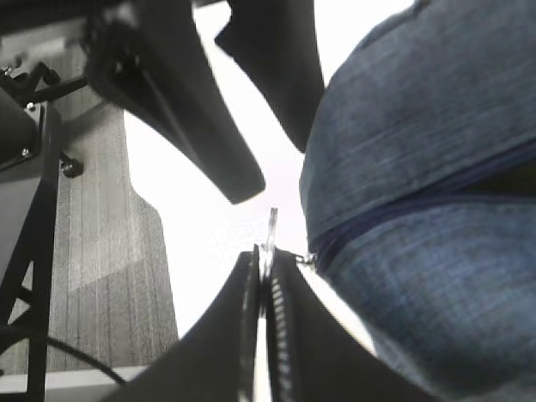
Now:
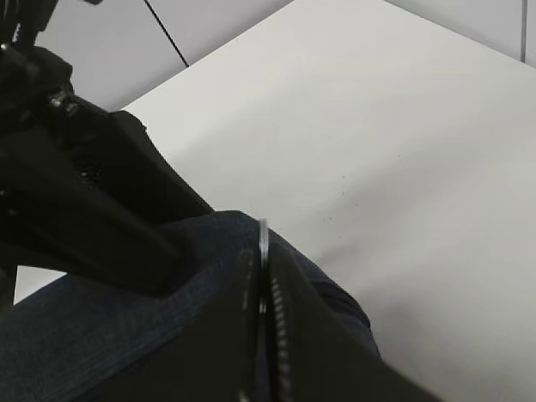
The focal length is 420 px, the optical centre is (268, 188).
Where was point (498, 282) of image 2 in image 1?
out of view
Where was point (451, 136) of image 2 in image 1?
out of view
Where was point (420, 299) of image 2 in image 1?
out of view
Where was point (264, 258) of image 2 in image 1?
on the gripper
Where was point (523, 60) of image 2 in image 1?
out of view
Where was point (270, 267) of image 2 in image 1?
on the gripper
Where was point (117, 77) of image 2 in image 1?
out of view
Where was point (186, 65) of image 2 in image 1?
out of view
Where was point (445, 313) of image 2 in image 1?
out of view
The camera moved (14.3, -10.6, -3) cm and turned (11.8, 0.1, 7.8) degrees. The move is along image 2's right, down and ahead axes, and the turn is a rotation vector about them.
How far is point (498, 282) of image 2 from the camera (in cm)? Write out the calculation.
In image 1: out of view, so can't triangulate
Depth: about 29.0 cm
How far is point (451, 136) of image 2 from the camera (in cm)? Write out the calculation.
In image 1: out of view, so can't triangulate
Depth: about 39.0 cm
